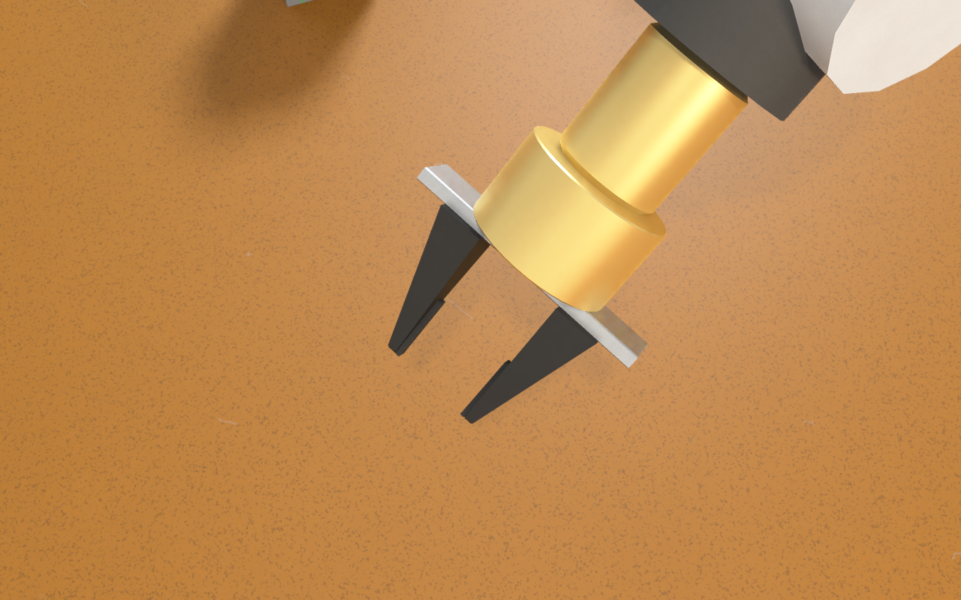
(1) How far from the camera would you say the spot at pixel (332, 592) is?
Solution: About 52.7 cm
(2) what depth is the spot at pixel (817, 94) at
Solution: About 68.4 cm
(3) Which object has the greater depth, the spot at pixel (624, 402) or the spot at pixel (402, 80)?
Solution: The spot at pixel (402, 80)
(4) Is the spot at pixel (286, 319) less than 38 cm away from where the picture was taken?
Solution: No
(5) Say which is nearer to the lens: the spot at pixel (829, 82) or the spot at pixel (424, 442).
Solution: The spot at pixel (424, 442)
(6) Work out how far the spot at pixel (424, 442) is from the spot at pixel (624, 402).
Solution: About 11.7 cm
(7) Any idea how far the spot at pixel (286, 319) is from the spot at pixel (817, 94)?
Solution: About 38.8 cm
